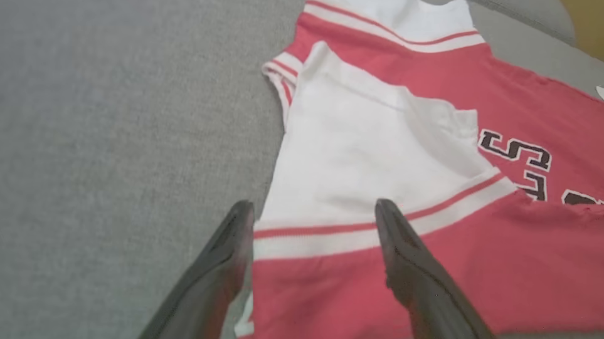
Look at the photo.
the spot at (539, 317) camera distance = 6.4 inches.
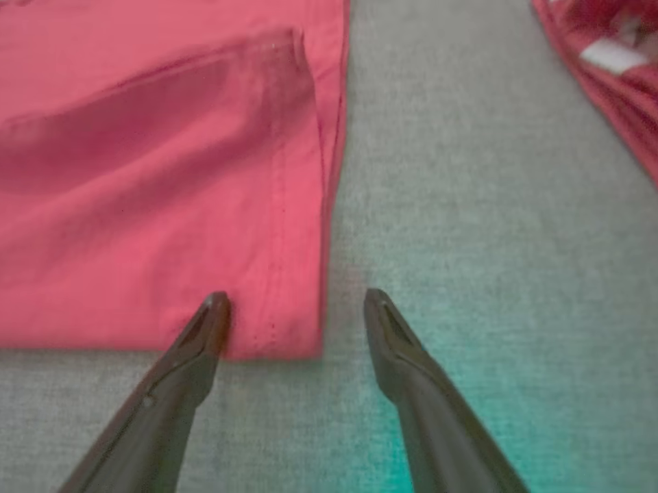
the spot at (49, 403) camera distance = 3.5 inches.
